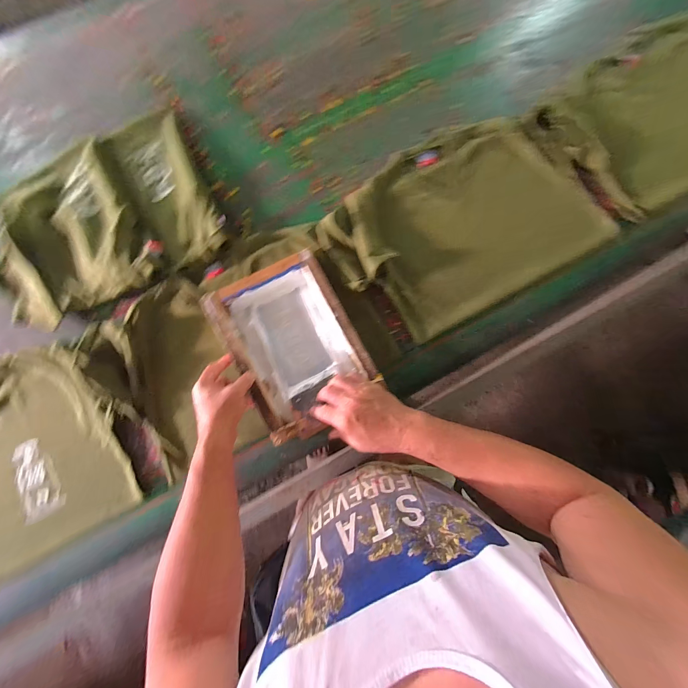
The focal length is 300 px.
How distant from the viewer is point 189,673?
0.30 m

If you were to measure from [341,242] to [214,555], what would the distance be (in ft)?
1.76

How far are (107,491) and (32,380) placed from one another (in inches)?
9.90

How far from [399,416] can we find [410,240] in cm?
36.6

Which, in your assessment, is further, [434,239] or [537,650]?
[434,239]

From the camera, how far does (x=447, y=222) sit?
60.2 cm

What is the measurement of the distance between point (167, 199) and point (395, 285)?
0.51 meters

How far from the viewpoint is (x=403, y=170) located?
62.0 centimetres

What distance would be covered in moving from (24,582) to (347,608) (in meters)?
0.66

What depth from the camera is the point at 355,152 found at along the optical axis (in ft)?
2.15

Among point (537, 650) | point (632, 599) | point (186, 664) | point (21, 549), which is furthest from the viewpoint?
point (21, 549)

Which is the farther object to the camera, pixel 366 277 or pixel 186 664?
pixel 366 277

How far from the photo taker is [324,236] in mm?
595

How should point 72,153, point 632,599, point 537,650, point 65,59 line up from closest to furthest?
1. point 537,650
2. point 632,599
3. point 72,153
4. point 65,59

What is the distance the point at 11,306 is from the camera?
22.22 inches

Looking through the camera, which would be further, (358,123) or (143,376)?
(358,123)

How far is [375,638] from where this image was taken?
229 mm

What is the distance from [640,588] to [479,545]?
11.2 centimetres

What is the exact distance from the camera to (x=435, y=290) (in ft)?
1.93

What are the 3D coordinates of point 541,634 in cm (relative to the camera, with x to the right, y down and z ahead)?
(13.0, 19.2, 19.5)

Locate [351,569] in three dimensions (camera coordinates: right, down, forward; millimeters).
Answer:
(8, 226, 295)

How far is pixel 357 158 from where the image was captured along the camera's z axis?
0.65 m

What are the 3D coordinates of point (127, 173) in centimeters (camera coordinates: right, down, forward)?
(-44.5, -35.0, 60.7)
